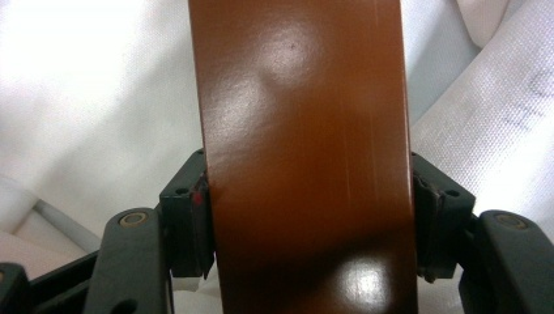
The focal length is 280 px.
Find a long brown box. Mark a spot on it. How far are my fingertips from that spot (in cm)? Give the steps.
Where the fingertips would meet: pixel (301, 176), depth ≈ 11.4 cm
Long brown box: pixel (298, 58), depth ≈ 7.0 cm
Ahead = object depth − fingertip depth = 7.0 − 11.4 = -4.4 cm
Right of the fingertips ≈ -0.4 cm
Down from the fingertips ≈ -3.2 cm
Distance = √(ahead² + right² + down²) = √((-4.4)² + (-0.4)² + (-3.2)²) = 5.5 cm
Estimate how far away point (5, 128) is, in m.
0.120
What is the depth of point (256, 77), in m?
0.071
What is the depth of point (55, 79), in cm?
12.0
